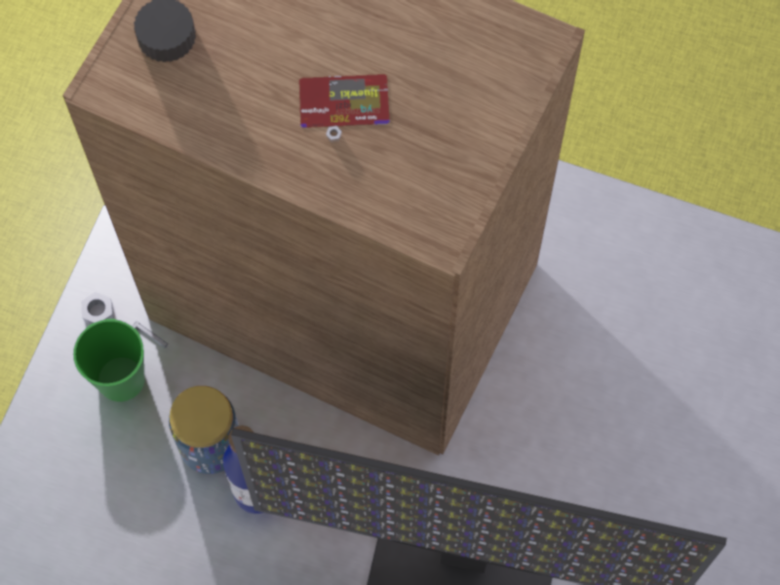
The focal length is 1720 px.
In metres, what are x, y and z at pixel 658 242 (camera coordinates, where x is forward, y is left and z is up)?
(2.274, -0.355, 0.066)

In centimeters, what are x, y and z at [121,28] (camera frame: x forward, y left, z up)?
(169.6, 26.5, 26.0)

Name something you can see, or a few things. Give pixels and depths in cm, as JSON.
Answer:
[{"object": "hex key", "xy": [149, 333], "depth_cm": 222.2}, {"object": "nut", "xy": [94, 301], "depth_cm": 223.3}]

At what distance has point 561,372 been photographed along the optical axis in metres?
2.208

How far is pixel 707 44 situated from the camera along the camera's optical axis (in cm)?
309.3

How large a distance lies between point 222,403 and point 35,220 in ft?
3.376

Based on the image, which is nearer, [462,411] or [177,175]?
[177,175]

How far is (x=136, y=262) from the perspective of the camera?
2.038m

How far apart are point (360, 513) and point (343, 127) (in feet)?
1.590

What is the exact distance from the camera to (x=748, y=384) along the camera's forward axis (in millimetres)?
2202

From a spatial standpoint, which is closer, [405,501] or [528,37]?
[528,37]

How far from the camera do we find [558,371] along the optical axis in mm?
2209

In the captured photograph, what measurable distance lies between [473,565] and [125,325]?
1.699 ft

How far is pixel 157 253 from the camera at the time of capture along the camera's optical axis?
6.445 ft

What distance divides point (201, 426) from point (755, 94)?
1.426m

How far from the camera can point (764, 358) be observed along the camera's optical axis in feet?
7.267

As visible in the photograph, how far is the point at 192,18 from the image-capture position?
1672 millimetres

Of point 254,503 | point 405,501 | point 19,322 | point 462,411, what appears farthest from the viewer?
point 19,322
